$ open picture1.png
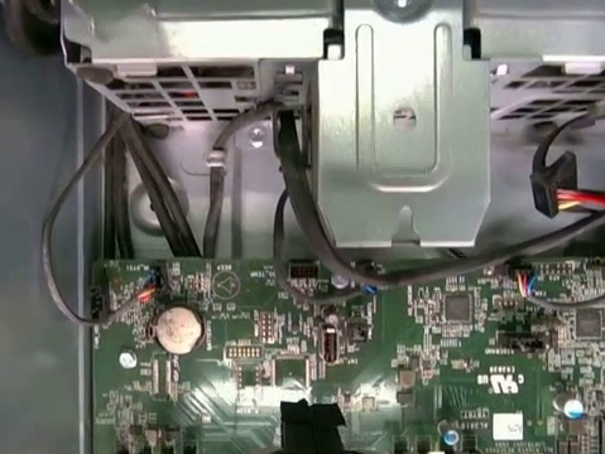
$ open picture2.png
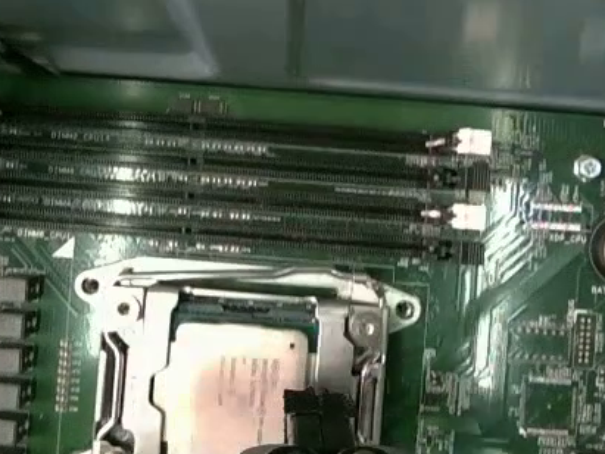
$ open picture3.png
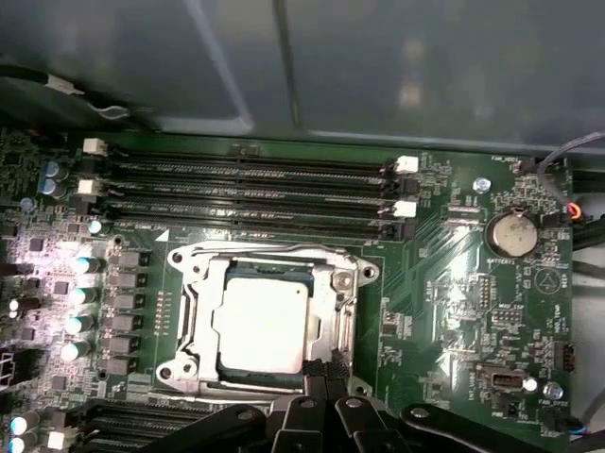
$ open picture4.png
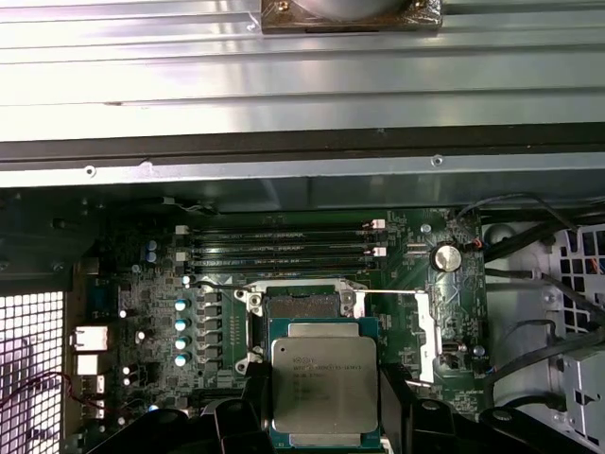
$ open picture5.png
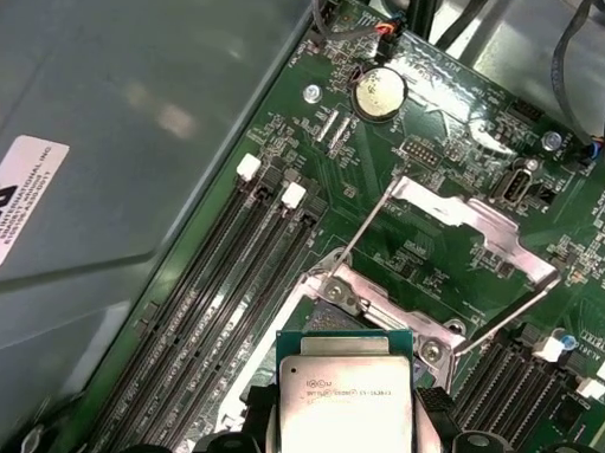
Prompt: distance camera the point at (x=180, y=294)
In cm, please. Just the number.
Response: 19.9

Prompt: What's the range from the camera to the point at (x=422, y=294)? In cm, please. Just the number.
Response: 19.4

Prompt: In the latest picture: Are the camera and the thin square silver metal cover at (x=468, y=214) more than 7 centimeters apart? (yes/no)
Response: yes

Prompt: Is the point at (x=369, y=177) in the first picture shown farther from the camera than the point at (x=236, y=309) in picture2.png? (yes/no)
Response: no

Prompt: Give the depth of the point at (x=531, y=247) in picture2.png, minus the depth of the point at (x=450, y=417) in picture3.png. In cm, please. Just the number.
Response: 7.5

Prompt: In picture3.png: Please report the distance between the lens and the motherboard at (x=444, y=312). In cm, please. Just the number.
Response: 17.7

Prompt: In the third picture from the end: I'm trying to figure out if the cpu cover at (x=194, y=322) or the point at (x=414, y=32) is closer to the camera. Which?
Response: point at (x=414, y=32)

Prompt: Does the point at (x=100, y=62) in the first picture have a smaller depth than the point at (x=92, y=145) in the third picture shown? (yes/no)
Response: yes

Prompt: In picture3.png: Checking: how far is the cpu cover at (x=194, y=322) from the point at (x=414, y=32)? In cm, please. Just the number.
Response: 14.8

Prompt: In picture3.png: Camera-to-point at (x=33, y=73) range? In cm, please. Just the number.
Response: 14.3

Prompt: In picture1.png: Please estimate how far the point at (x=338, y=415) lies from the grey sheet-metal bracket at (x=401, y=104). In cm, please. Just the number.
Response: 8.9

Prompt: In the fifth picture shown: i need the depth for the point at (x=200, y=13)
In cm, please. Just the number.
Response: 11.5

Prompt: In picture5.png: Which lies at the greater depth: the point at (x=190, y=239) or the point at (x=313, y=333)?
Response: point at (x=190, y=239)

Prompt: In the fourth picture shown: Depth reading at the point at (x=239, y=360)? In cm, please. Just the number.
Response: 28.6

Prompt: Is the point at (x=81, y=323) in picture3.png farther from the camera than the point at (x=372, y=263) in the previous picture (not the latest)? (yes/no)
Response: no

